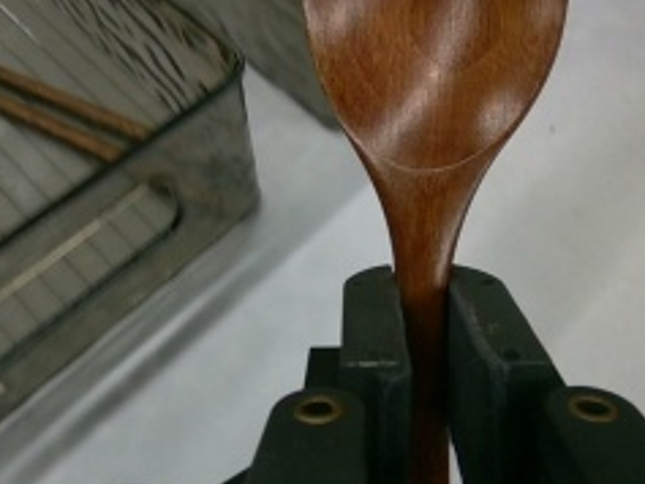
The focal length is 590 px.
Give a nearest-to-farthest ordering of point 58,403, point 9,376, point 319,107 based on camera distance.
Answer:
point 9,376 → point 58,403 → point 319,107

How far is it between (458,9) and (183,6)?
0.12 metres

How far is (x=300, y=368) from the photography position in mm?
205

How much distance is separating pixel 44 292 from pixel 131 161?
0.09m

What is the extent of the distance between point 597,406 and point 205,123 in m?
0.13

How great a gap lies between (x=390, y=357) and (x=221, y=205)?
0.14 meters

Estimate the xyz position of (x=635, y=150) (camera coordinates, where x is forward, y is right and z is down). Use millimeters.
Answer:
(243, 134, -39)

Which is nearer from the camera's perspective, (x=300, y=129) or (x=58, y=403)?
(x=58, y=403)

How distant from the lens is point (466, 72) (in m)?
0.08

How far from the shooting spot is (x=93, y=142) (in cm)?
23.8

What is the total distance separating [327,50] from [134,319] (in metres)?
0.15

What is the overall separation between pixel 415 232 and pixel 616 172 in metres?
0.19

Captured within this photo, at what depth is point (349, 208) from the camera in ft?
0.76

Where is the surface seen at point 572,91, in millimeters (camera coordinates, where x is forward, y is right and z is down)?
(257, 111, -67)

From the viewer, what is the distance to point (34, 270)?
0.16 metres

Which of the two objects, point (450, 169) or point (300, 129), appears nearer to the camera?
point (450, 169)

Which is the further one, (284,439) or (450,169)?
(450,169)

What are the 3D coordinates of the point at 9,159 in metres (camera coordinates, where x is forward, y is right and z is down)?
(0.240, -0.121, -0.032)

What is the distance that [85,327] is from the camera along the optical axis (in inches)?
7.68

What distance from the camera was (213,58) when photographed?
17.8 centimetres

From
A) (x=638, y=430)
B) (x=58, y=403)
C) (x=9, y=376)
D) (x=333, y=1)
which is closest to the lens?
(x=638, y=430)

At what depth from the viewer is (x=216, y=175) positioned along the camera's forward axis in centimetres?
19.2

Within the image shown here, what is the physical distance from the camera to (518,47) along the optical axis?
0.269ft
